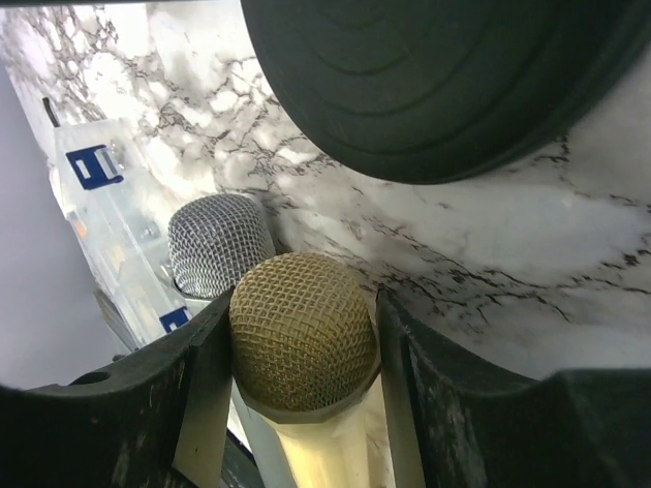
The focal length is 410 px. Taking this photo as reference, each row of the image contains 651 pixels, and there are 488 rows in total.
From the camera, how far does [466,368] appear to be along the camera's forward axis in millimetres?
77

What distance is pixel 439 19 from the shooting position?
0.265ft

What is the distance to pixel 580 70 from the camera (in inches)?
2.82

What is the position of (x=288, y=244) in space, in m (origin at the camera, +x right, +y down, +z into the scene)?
(-0.017, 0.000, 0.186)

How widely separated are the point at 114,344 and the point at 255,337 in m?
0.786

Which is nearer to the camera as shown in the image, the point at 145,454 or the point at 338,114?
the point at 145,454

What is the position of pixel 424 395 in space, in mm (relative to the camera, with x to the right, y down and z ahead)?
(17, 26, 71)

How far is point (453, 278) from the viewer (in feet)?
0.409

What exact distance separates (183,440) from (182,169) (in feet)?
0.624

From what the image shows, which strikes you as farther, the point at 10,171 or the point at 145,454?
the point at 10,171

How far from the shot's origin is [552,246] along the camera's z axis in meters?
0.098

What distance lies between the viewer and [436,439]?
2.47 inches

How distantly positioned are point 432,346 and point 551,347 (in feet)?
0.137

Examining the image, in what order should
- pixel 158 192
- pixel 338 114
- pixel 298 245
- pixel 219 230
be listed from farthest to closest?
pixel 158 192 > pixel 298 245 > pixel 219 230 > pixel 338 114

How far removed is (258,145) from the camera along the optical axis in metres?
0.173

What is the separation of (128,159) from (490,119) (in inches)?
9.78

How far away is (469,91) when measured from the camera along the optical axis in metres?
0.084

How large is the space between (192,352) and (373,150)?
6.7cm

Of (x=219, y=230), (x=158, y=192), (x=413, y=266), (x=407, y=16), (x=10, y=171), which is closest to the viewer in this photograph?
(x=407, y=16)

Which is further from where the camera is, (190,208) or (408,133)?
(190,208)

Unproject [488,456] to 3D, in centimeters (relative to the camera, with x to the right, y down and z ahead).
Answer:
(2.1, 2.7, 5.1)

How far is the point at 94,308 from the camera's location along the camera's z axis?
73.1 centimetres
